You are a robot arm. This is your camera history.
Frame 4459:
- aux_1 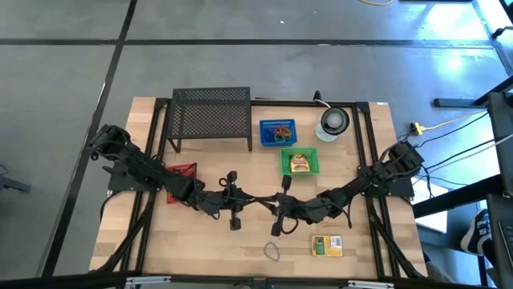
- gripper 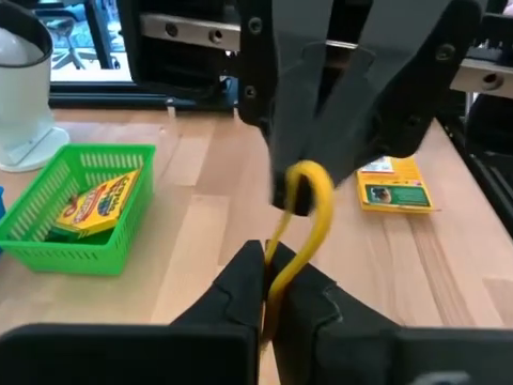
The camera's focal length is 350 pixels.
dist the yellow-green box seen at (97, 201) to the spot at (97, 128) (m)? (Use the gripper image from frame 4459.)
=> 0.233 meters
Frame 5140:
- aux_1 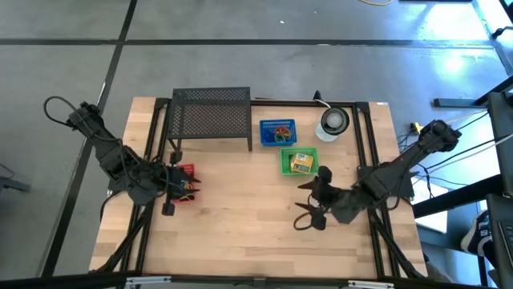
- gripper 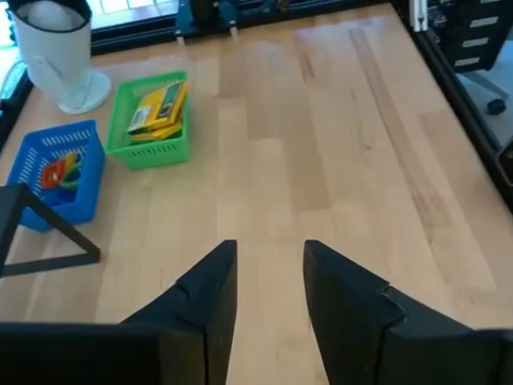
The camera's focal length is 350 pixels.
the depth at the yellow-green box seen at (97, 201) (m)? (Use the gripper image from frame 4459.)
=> 0.343 meters
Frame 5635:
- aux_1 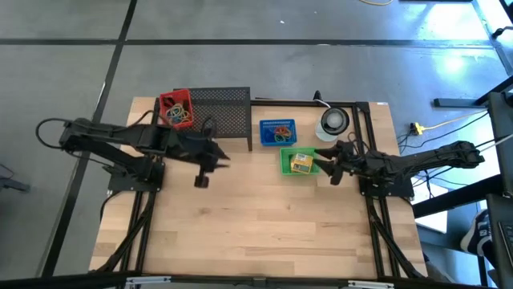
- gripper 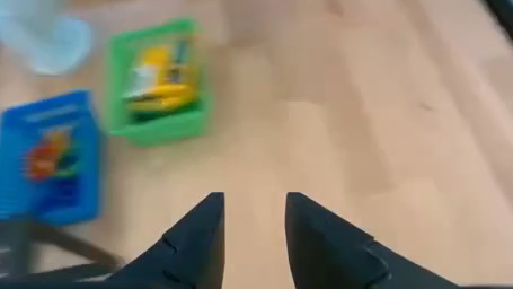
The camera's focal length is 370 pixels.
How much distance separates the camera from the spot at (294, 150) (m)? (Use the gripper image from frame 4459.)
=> 0.080 meters
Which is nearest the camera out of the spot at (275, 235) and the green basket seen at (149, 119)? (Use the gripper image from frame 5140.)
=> the spot at (275, 235)
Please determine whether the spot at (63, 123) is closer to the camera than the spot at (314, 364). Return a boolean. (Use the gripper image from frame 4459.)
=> false
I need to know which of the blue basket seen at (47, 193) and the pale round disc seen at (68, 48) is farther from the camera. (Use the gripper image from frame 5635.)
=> the pale round disc
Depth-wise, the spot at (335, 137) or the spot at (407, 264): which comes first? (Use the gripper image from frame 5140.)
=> the spot at (407, 264)
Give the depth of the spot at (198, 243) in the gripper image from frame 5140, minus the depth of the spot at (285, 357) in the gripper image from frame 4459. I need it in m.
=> 0.340 meters
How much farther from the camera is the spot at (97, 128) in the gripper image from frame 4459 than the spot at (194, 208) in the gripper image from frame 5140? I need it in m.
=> 0.078 meters
